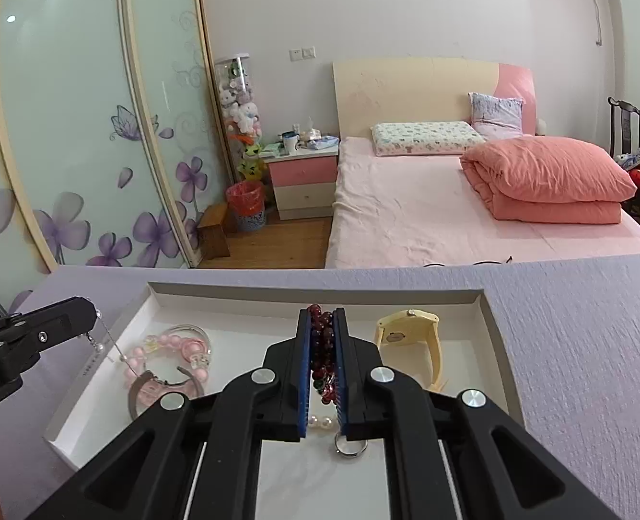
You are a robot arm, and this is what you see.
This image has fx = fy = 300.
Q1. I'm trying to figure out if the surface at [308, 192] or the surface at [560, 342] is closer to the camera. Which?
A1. the surface at [560, 342]

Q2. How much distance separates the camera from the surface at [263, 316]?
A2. around 10.3 inches

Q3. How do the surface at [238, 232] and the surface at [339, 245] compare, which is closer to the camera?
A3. the surface at [339, 245]

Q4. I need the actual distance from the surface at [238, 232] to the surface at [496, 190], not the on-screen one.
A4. around 62.1 inches

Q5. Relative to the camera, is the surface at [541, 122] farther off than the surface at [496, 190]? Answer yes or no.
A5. yes

